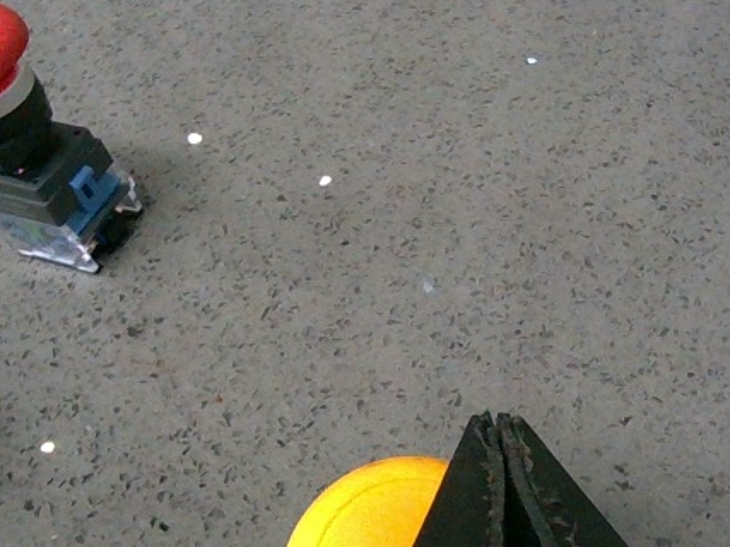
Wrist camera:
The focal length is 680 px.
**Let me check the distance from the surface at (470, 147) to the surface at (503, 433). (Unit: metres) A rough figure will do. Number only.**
0.17

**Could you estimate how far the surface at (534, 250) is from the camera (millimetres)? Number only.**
213

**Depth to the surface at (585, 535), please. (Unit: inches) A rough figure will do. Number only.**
3

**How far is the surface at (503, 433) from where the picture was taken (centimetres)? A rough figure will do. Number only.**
9

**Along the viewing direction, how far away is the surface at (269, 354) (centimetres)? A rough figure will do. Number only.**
20

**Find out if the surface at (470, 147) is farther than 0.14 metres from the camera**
Yes

